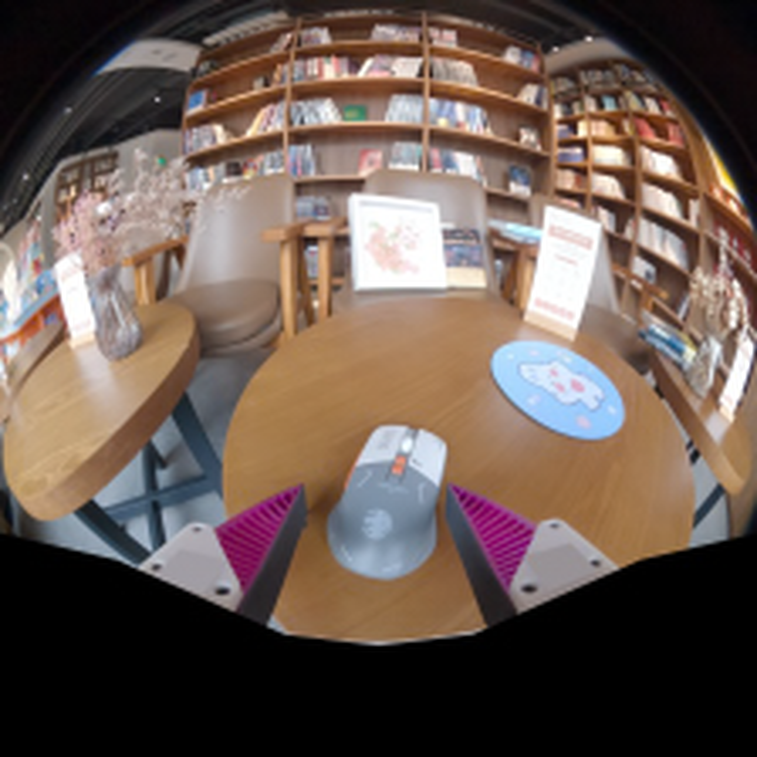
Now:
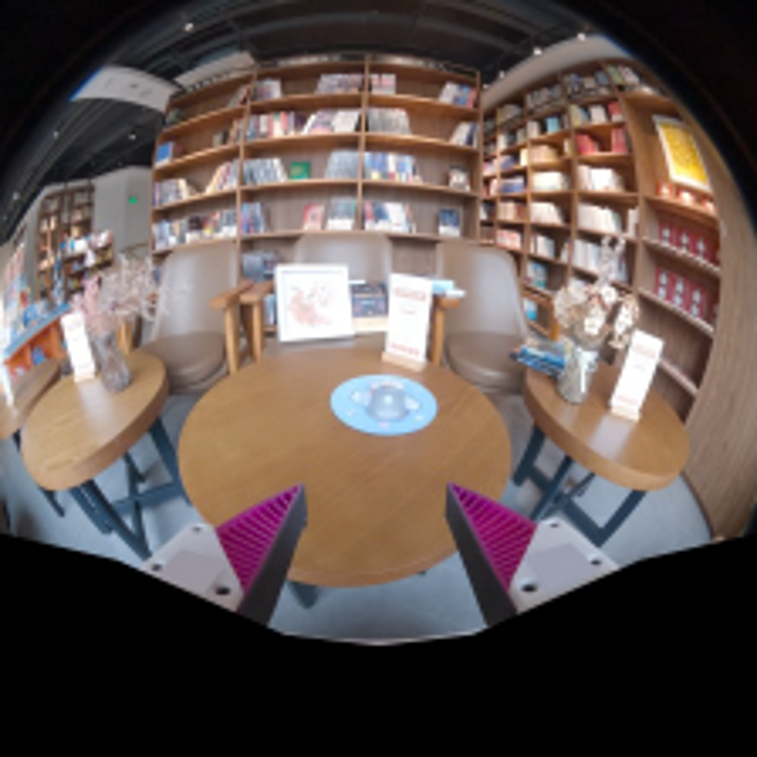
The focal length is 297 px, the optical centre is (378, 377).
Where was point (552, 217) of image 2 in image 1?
[615, 192]
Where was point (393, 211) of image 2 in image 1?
[463, 161]
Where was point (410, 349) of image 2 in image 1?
[562, 310]
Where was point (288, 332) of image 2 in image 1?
[367, 279]
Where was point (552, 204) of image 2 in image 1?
[614, 178]
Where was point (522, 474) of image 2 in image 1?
hidden
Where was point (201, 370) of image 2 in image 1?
[245, 324]
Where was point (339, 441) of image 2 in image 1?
[539, 452]
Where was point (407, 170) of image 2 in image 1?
[477, 121]
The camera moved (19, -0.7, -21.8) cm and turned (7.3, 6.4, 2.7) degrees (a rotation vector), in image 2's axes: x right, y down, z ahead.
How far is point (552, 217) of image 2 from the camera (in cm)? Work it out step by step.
In image 1: (615, 192)
Lens distortion: too large to triangulate
Depth ~ 217.5 cm
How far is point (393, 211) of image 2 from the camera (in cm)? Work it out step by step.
In image 1: (463, 161)
Lens distortion: too large to triangulate
Depth ~ 182.9 cm
